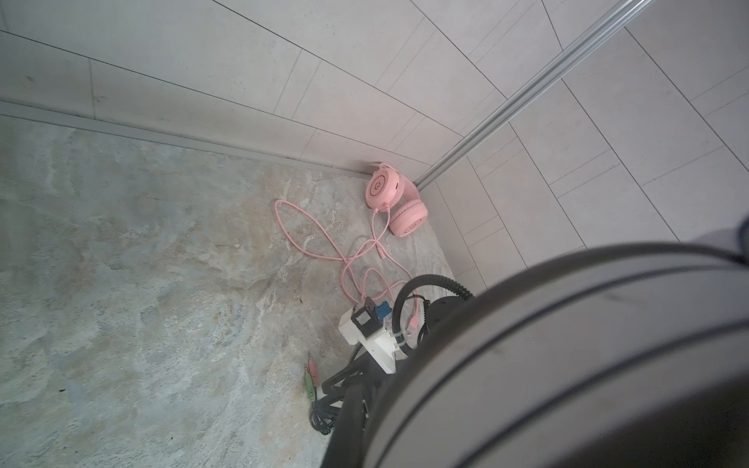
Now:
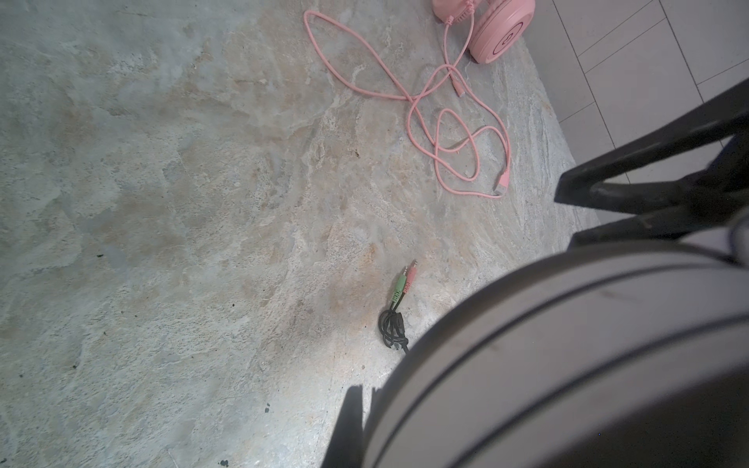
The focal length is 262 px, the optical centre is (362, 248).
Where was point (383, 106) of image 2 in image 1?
[325, 264]
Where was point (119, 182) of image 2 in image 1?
[101, 323]
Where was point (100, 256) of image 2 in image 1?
[61, 391]
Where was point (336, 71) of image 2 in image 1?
[292, 239]
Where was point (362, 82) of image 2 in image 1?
[311, 247]
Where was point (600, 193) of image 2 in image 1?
moved
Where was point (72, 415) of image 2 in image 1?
out of view
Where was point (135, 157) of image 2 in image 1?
[120, 303]
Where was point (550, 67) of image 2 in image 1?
[446, 238]
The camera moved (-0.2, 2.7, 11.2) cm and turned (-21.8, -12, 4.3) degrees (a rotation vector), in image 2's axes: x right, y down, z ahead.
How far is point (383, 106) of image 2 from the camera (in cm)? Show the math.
Match in image 1: (325, 264)
Lens distortion: small, but non-square pixels can throw off triangulation
Estimated depth ≈ 36.4 cm
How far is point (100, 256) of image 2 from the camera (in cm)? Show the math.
Match in image 1: (61, 391)
Lens distortion: small, but non-square pixels can throw off triangulation
Estimated depth ≈ 20.9 cm
